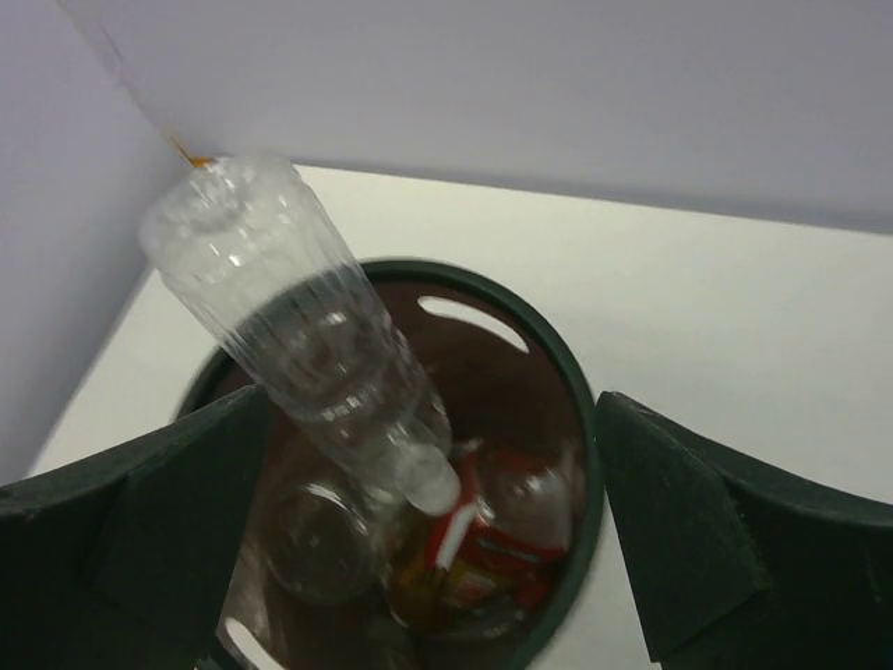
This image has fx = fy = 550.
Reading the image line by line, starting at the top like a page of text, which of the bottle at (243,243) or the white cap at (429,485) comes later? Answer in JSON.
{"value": "the white cap"}
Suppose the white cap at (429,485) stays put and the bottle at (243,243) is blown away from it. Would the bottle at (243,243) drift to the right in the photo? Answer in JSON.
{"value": "no"}
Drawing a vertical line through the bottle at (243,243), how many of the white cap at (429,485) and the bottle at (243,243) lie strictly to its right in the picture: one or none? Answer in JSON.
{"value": "one"}
